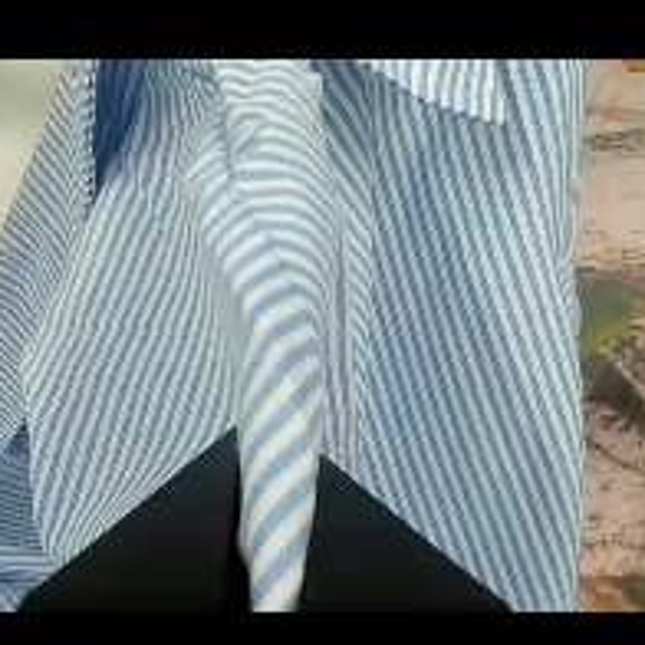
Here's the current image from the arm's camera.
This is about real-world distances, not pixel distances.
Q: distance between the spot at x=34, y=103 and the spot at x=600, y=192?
Best guess: 46.2 cm.
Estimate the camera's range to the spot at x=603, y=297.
About 53.3 cm from the camera.
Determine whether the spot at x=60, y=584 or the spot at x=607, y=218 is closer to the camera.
Closer: the spot at x=60, y=584
